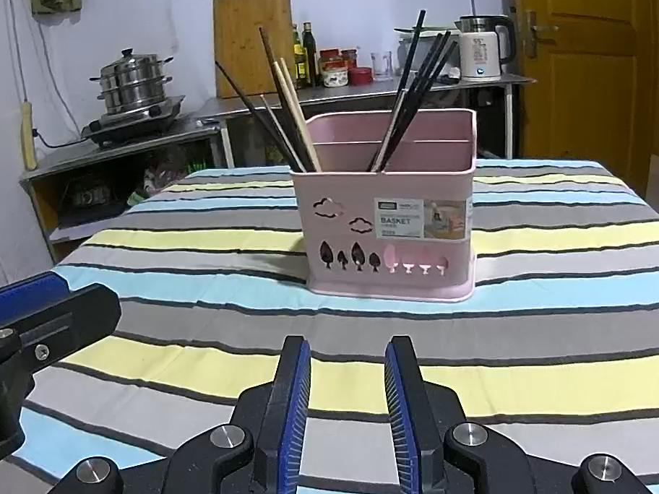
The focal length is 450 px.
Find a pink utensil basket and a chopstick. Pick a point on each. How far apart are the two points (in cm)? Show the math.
Pink utensil basket: at (381, 235), depth: about 35.1 cm
Chopstick: at (284, 144), depth: about 35.8 cm
Gap in the image plane: about 10.8 cm
Depth gap = 35.8 - 35.1 = 0.7 cm
Straight-line distance = sqrt(gap in the image plane^2 + depth gap^2) = sqrt(10.8^2 + 0.7^2) = 10.8 cm
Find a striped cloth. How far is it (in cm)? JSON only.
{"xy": [597, 333], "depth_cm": 28.4}
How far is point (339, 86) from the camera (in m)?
1.61
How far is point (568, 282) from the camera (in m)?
0.34
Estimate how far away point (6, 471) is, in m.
0.21
